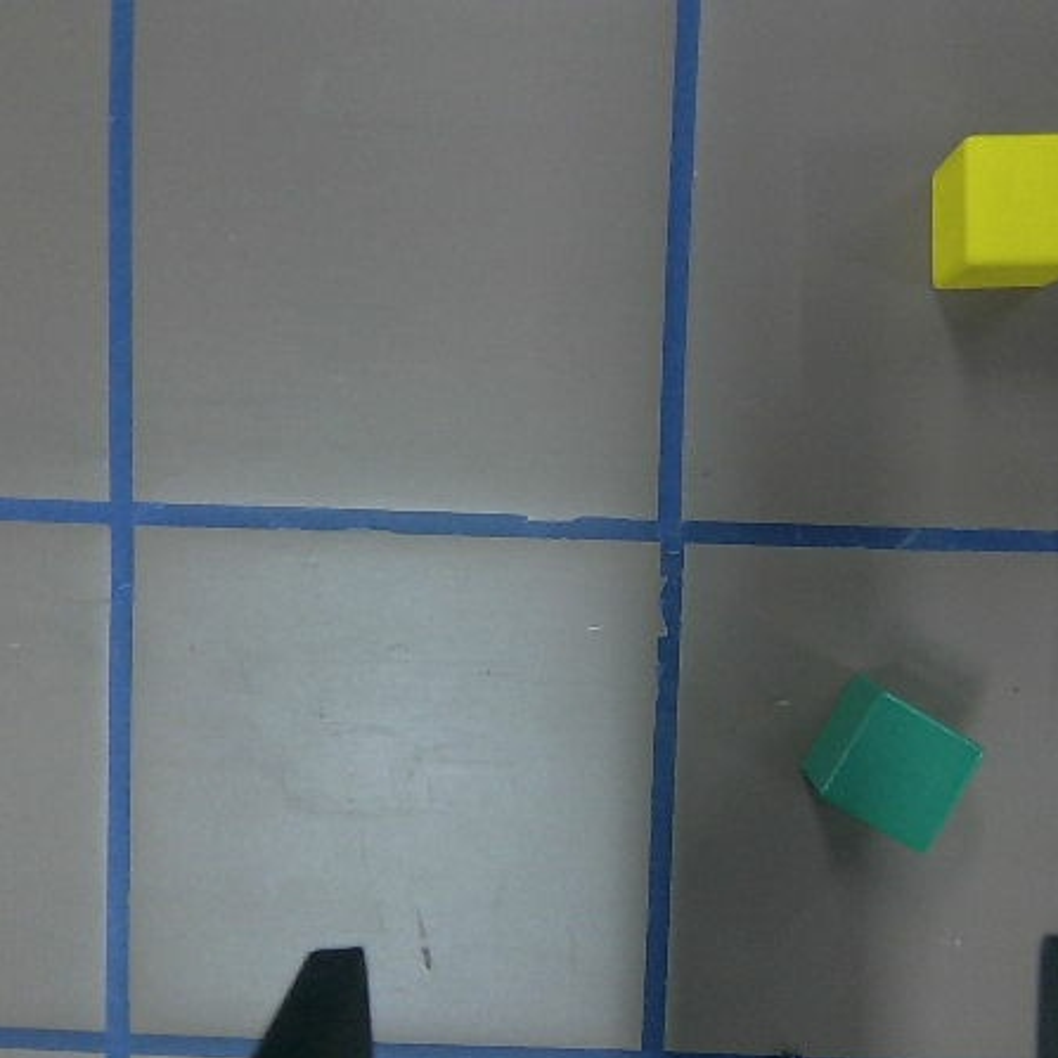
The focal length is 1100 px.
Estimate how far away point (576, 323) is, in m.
0.47
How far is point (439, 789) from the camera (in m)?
0.48
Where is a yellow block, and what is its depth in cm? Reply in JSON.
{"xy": [1011, 190], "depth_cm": 41.9}
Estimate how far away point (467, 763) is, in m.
0.48
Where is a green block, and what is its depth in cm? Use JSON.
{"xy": [884, 763], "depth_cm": 43.1}
